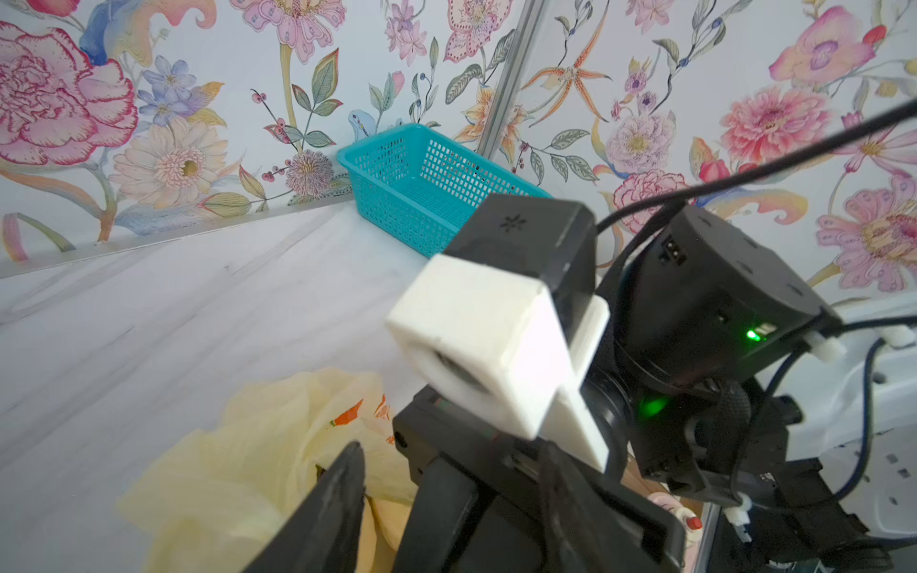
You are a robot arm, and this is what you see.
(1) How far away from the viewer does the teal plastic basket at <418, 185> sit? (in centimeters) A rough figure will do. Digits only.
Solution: 72
